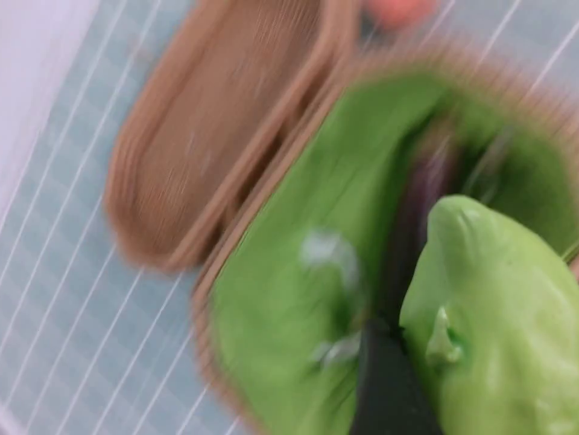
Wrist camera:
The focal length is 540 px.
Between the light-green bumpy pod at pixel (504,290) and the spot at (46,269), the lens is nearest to the light-green bumpy pod at pixel (504,290).
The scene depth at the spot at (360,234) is 38.0 cm.
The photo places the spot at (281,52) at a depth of 40.3 cm.
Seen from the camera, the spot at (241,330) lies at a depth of 36.2 cm.
